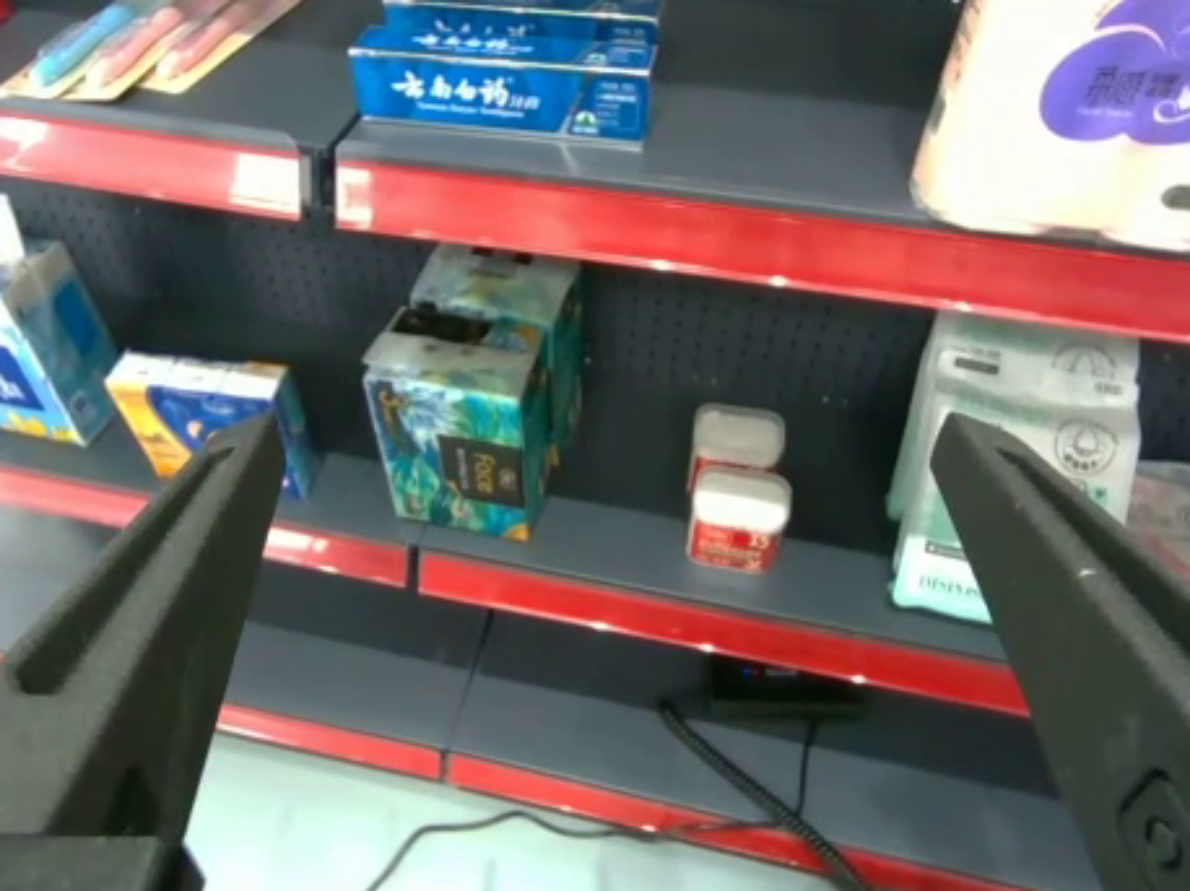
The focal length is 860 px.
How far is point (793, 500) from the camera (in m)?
0.834
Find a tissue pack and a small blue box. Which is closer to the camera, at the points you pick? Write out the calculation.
Tissue pack: at (455, 375), depth ~ 66.3 cm
Small blue box: at (518, 84), depth ~ 49.7 cm
Compare the depths: 49.7 < 66.3
Closer: small blue box
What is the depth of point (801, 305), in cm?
83.9
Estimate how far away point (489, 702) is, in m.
1.040
